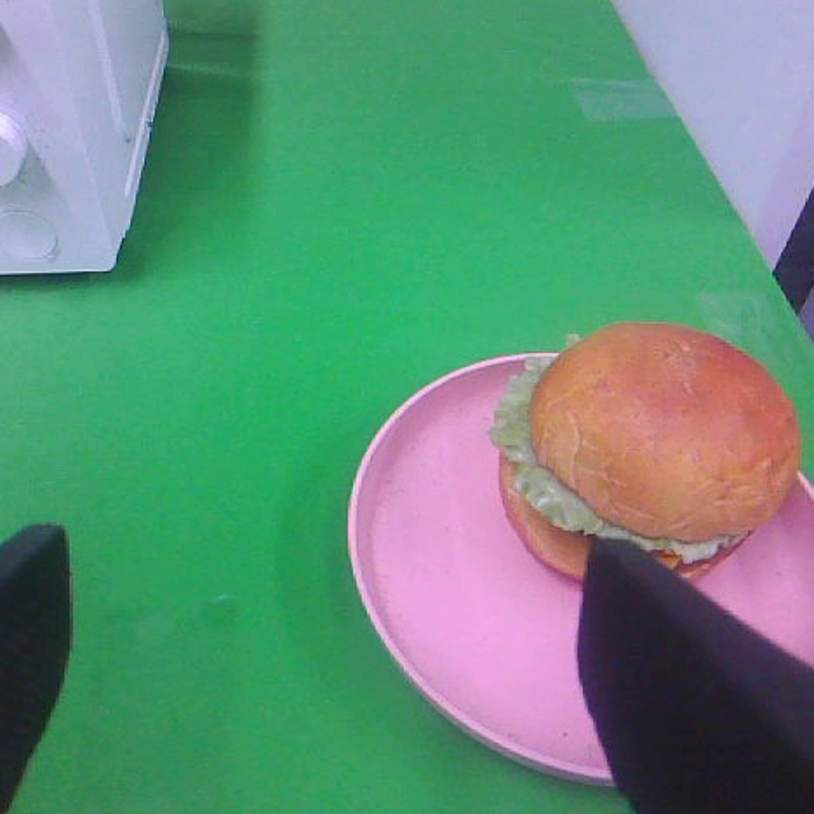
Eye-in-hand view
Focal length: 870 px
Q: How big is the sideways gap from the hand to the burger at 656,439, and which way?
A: 12.2 cm right.
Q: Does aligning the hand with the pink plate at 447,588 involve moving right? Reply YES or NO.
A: YES.
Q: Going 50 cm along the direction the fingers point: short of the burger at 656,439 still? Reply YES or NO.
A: NO.
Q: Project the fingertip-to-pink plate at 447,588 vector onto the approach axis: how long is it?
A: Around 21.4 cm.
